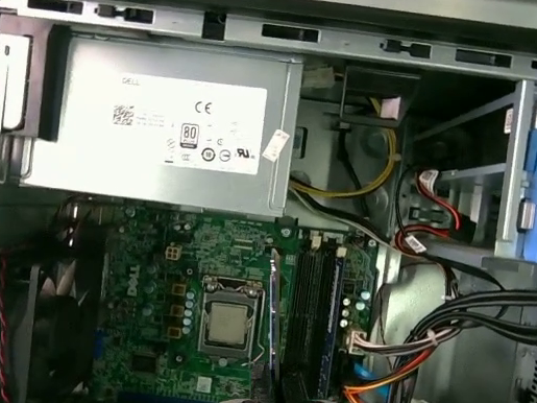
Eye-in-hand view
[request] Reading the photo right to left like a line of Arabic text, do you come to the motherboard at [182, 335] after or before the photo's centre?
1. before
2. after
[reply] 2
[request] Would tapping the motherboard at [182, 335] from the right move it closer to the middle of the image?
1. no
2. yes
[reply] 1
